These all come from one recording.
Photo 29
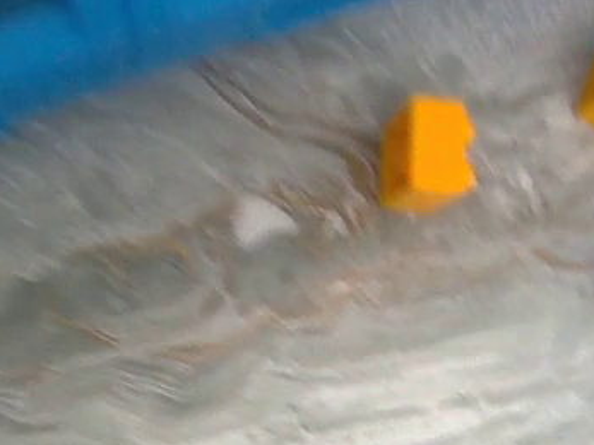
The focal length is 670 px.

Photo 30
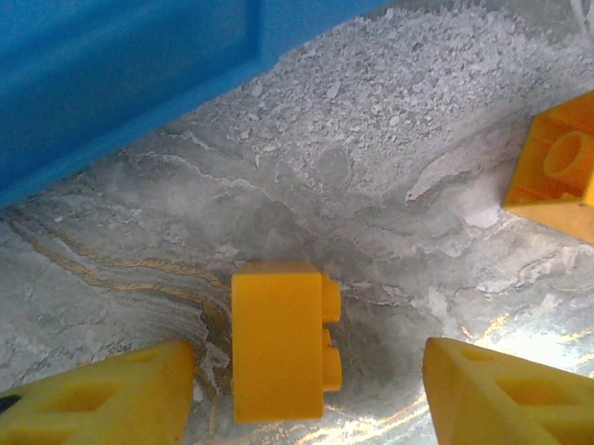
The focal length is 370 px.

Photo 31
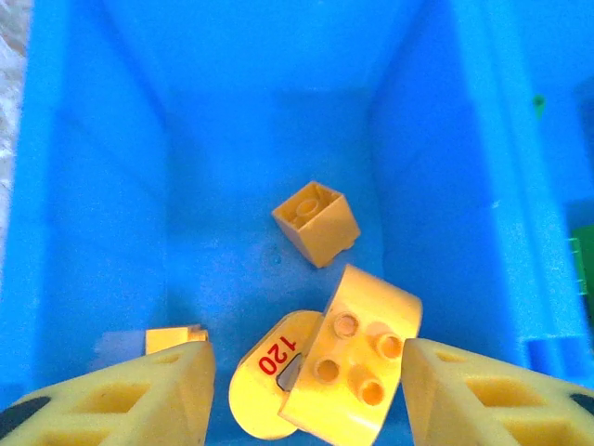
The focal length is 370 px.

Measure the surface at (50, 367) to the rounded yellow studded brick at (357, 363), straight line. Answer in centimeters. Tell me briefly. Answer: That's roughly 9.2 centimeters.
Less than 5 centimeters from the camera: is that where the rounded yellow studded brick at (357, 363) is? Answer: No
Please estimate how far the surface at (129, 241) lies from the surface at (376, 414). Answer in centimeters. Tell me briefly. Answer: 12.1 centimeters
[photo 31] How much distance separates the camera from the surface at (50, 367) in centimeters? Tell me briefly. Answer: 9.9 centimeters, roughly.
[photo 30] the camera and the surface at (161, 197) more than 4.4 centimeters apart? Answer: Yes
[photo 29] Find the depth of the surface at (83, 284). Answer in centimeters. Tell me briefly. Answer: Close to 22.3 centimeters.
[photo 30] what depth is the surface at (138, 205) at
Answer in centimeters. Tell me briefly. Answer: I'd say 10.6 centimeters.
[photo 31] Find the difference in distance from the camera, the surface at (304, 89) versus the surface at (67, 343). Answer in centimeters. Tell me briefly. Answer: by 12.6 centimeters
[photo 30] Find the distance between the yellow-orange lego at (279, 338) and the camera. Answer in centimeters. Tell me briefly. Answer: 7.7 centimeters.
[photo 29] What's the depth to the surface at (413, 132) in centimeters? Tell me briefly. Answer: 22.4 centimeters, roughly.
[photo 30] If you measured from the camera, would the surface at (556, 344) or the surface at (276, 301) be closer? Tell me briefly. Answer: Should be the surface at (276, 301).
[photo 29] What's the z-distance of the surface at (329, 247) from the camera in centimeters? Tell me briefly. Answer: The surface at (329, 247) sits about 24.2 centimeters away.
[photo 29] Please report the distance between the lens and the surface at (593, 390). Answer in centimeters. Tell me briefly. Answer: Looks like 24.9 centimeters.
